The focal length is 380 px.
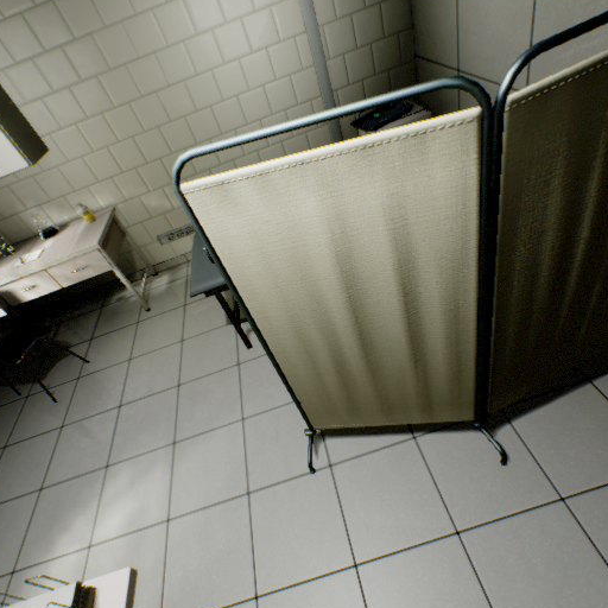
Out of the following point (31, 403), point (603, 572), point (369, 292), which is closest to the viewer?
point (369, 292)

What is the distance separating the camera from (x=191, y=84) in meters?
3.28

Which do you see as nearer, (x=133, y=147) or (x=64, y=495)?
(x=64, y=495)

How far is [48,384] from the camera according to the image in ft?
11.3

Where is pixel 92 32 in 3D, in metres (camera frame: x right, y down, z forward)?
(-1.62, -2.07, 2.95)

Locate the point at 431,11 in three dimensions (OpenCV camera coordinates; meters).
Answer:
(0.97, -2.23, 2.93)

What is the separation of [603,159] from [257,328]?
4.32 feet

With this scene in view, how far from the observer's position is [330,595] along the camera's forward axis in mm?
1717

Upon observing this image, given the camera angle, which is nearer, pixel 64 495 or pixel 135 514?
pixel 135 514

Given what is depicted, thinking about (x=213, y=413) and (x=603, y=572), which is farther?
(x=213, y=413)

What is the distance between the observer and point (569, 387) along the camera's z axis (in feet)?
6.80

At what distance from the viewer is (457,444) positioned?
203 centimetres

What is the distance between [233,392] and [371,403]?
120 cm

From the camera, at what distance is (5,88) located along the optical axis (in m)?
3.07

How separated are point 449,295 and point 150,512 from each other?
214 cm

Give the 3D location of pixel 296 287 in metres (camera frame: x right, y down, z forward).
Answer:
(-0.03, -0.06, 1.41)

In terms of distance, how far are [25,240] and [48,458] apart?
2.22 meters

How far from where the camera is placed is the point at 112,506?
7.78ft

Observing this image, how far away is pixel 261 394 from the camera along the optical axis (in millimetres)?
2658

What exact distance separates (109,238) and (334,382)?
9.25ft

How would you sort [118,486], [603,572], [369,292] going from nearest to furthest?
[369,292], [603,572], [118,486]

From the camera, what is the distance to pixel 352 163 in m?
1.07

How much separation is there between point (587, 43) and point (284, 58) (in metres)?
2.31
